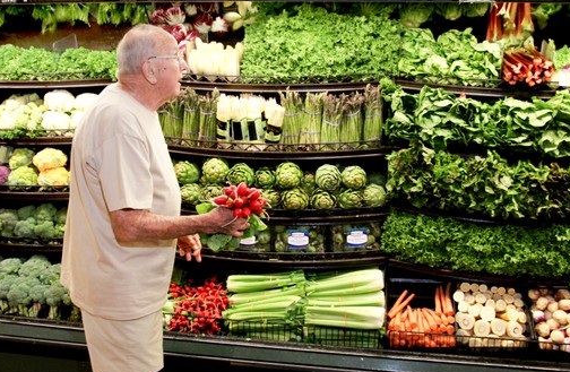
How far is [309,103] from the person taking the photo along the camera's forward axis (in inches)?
162

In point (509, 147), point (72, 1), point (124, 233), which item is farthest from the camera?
point (72, 1)

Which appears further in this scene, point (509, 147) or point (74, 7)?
point (74, 7)

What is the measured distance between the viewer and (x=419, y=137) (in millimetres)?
3886

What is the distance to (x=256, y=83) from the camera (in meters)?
4.22

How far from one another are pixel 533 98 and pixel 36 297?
11.2 ft

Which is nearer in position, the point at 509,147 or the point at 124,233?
the point at 124,233

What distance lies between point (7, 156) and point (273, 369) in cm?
253

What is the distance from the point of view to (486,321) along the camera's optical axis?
3.95 m

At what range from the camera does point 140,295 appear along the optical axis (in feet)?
9.47

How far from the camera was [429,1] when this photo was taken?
4.05m

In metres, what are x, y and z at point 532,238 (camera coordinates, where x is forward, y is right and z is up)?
(3.80, 1.45, -0.31)

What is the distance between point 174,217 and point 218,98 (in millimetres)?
1653

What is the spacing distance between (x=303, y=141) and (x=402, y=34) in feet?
3.18

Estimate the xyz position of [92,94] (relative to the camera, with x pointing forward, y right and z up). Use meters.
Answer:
(4.71, -1.37, 0.65)

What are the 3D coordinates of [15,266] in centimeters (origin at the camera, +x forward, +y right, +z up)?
(471, -191, -57)

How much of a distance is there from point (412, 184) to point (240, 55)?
56.9 inches

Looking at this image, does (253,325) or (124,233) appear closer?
(124,233)

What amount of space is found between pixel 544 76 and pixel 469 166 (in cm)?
67

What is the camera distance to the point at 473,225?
391cm

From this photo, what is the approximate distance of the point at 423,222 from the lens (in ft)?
13.1

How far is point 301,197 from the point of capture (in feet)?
13.5

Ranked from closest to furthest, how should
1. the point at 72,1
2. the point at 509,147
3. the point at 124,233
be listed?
the point at 124,233, the point at 509,147, the point at 72,1
